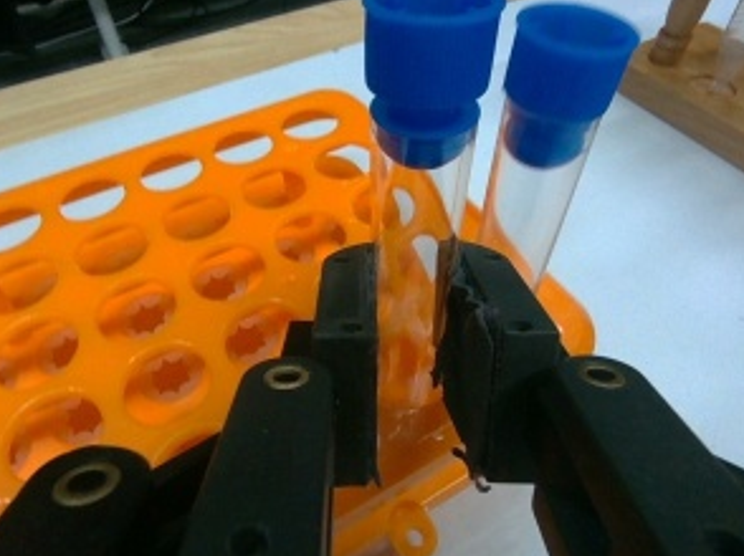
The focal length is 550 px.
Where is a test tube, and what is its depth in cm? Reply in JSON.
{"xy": [573, 46], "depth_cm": 7.0}
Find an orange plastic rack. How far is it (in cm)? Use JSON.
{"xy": [51, 322], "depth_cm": 12.4}
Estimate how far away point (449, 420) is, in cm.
9.7
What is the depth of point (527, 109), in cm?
7.8
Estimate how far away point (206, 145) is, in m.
0.166
